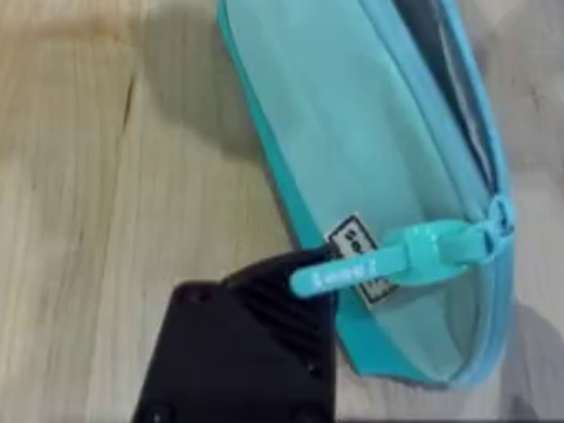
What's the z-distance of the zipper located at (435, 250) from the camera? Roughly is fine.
approximately 182mm

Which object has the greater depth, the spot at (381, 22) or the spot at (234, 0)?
the spot at (234, 0)

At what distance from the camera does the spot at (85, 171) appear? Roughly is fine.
approximately 274mm

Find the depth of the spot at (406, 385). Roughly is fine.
approximately 246mm

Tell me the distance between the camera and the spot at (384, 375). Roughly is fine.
approximately 243mm

